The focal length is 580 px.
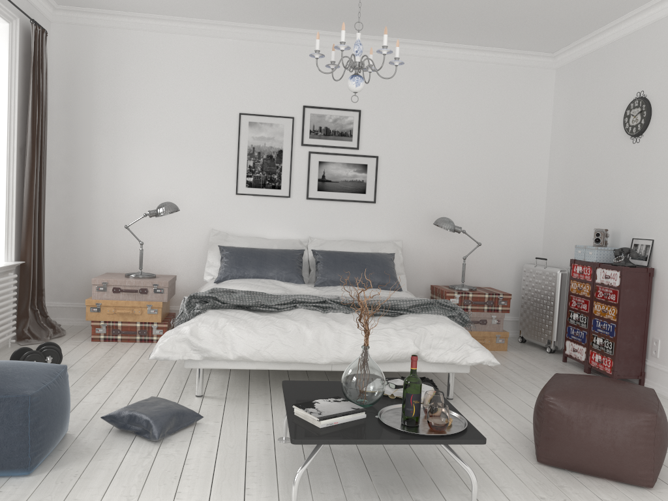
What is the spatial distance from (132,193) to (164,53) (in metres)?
1.40

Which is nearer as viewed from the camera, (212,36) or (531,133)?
(212,36)

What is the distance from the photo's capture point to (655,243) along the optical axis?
451 cm

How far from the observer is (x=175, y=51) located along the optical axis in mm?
5646

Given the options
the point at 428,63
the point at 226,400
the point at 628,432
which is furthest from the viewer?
the point at 428,63

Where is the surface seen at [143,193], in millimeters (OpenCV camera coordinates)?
(-1872, -562, 5694)

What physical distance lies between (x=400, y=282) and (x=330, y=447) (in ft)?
9.23

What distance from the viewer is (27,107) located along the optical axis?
5016mm

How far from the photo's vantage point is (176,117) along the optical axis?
569 cm

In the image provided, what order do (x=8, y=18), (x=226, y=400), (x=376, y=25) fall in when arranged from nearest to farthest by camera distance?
(x=226, y=400)
(x=8, y=18)
(x=376, y=25)

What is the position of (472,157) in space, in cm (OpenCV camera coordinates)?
(146, -98, 611)

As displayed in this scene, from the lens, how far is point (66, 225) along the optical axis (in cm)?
562

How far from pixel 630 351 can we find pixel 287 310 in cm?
270

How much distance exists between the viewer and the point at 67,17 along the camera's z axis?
18.0ft

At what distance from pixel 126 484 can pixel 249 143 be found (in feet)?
12.8

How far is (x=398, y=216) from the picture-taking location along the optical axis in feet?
19.8

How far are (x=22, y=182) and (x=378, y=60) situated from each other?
355 centimetres

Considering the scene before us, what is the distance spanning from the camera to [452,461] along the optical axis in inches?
115

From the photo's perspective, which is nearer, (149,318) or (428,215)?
(149,318)

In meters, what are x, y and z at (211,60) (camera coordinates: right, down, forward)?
(-1.20, -1.87, 5.70)

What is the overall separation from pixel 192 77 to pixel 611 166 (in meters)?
4.01

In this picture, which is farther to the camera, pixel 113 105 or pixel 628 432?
pixel 113 105

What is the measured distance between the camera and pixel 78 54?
5529 millimetres
